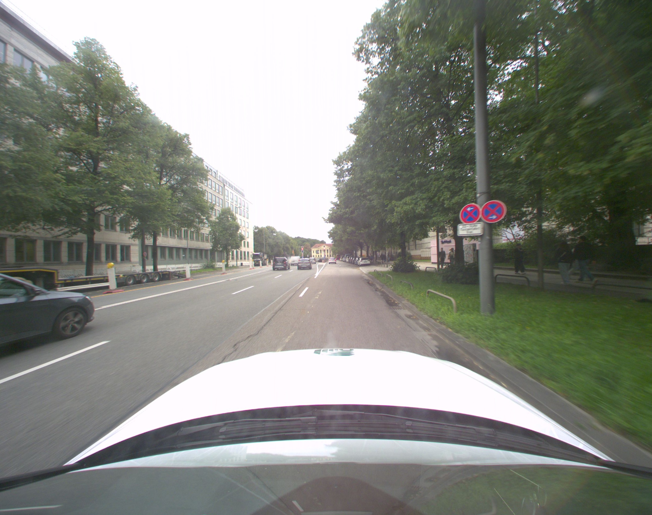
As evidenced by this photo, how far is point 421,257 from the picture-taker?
49646 millimetres

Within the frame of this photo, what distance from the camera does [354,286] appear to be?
12.6 metres

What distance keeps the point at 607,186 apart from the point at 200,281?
20377mm

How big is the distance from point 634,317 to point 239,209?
74.3 meters

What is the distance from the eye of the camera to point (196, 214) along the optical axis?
2579 cm

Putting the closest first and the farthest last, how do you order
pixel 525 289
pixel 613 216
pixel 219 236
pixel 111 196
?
pixel 525 289, pixel 613 216, pixel 111 196, pixel 219 236

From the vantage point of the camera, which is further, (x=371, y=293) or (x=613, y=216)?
(x=613, y=216)

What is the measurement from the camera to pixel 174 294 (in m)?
10.4

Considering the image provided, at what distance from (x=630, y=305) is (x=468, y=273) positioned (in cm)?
491

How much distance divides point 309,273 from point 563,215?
1878cm

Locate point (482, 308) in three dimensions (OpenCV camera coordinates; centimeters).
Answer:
(306, 104, 492)

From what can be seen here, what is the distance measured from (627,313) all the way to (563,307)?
949 millimetres

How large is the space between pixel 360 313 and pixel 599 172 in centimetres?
512

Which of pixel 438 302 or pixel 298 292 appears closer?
pixel 438 302

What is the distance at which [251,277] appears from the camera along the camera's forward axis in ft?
65.6

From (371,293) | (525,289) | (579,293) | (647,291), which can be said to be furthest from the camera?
(371,293)

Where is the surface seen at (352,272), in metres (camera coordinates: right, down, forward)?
(2.16, 1.65, 24.38)

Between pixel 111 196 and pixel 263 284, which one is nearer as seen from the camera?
pixel 263 284

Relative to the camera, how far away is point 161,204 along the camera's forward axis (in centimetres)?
1952

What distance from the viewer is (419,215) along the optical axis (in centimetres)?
961

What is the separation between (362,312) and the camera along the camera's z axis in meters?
6.64

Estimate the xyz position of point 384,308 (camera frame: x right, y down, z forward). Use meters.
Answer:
(1.62, 1.55, 7.31)

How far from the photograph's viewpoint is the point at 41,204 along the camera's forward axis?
12181 mm
